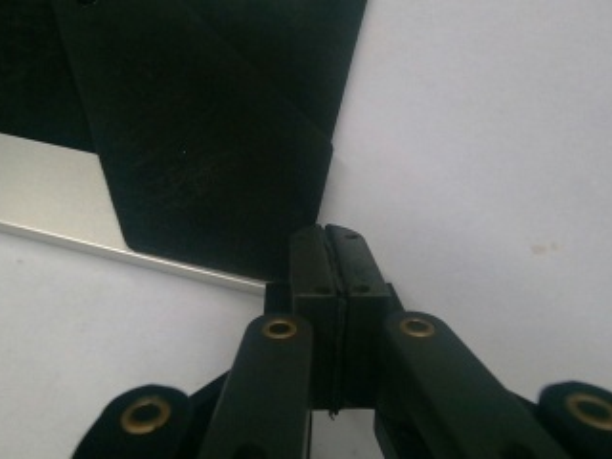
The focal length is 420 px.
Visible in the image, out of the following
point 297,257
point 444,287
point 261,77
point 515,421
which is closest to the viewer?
point 515,421

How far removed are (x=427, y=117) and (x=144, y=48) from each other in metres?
0.105

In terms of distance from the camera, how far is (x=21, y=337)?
0.100m

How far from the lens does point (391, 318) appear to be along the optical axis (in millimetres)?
73

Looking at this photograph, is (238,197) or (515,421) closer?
(515,421)

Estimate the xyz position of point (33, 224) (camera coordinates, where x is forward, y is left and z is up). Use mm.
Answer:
(112, 77, 1)

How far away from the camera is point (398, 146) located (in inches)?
5.45

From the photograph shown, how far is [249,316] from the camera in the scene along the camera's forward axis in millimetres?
106

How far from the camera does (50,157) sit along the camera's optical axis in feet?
0.405

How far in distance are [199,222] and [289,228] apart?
0.86 inches

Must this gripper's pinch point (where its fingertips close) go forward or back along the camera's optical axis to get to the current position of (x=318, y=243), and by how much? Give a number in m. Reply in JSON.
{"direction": "back", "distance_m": 0.021}

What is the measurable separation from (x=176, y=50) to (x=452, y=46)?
0.105 meters

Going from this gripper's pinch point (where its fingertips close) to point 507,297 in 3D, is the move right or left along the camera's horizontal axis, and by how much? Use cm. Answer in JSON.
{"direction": "right", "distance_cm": 5.2}

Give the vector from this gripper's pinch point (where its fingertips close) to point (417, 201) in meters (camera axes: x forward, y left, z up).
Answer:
(0.016, -0.031, 0.017)

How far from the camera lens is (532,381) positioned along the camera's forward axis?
10.5 centimetres

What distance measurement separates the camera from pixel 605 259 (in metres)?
0.124

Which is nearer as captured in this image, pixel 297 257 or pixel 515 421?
pixel 515 421

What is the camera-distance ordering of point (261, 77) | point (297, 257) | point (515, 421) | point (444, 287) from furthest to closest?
point (261, 77), point (444, 287), point (297, 257), point (515, 421)

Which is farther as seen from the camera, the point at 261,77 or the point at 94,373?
the point at 261,77

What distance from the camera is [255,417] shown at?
51 mm

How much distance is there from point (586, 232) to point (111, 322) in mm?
138

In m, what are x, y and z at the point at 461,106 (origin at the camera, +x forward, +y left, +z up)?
(0.150, -0.055, 0.044)

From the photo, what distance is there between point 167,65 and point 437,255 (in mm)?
109

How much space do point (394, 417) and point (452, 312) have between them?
0.164 ft

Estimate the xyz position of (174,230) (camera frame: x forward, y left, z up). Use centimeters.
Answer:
(9.8, 3.1, 0.0)

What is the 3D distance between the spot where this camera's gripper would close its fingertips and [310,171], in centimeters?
2.8

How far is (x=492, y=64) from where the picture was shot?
16.2 centimetres
